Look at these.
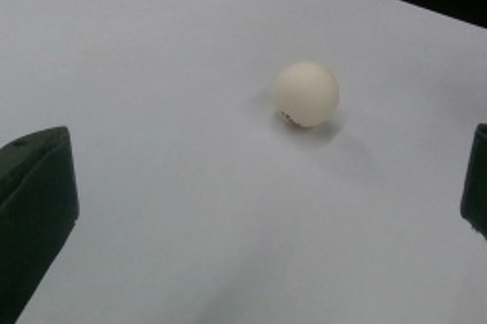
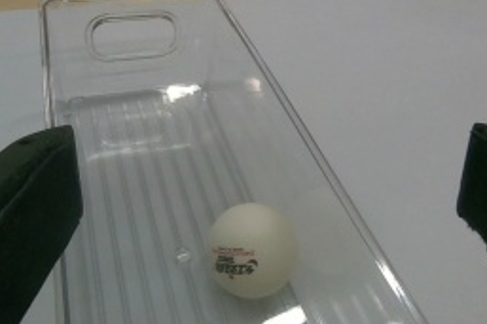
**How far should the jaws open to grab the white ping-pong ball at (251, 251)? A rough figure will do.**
4 cm

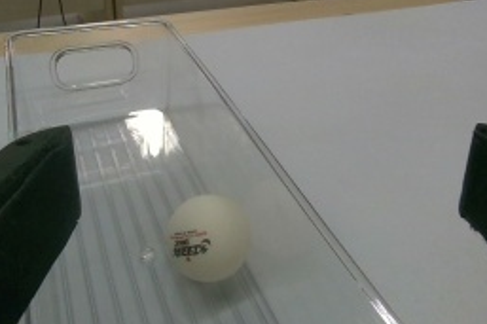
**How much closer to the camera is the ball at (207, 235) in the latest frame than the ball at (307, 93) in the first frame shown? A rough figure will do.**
6 cm

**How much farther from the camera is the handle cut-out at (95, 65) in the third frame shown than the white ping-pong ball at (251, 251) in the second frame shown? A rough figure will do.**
11 cm

